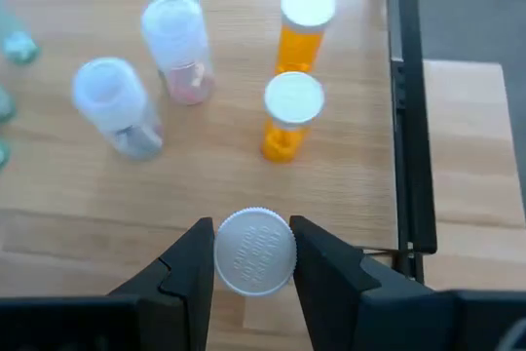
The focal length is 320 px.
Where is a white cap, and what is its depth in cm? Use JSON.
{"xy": [255, 243], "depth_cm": 9.4}
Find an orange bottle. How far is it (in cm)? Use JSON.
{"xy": [294, 93], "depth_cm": 14.1}
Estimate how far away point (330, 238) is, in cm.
8.6
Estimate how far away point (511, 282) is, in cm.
30.3
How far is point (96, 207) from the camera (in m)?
0.195
